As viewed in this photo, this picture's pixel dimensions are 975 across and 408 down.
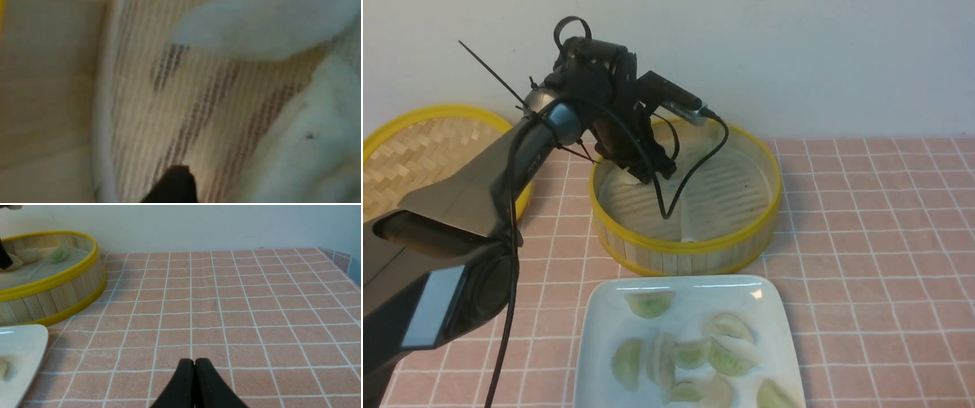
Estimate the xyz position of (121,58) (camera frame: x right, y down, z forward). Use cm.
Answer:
(-1.2, -0.9, 12.4)

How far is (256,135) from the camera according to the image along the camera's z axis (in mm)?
125

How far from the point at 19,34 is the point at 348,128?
6.4 cm

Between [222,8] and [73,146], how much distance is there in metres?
0.042

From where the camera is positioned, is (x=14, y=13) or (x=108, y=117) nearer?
(x=14, y=13)

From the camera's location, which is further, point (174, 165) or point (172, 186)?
point (174, 165)

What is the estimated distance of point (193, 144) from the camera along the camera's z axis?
0.409 feet

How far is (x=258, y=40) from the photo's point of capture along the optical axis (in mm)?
119

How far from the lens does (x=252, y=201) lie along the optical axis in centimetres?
11.1

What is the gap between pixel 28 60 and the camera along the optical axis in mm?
110

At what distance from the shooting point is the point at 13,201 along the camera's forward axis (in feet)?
0.366

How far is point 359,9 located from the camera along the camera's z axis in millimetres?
115

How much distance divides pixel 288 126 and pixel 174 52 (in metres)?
0.029

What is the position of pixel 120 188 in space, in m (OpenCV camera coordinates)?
(-0.013, 0.019, 0.129)

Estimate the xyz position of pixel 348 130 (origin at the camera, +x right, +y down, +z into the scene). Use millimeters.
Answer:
(33, 6, 112)

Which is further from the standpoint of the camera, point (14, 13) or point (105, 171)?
point (105, 171)

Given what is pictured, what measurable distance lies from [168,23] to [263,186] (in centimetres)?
4.0

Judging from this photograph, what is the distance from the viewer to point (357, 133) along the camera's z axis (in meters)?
0.113

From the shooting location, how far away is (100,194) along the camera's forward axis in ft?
0.423
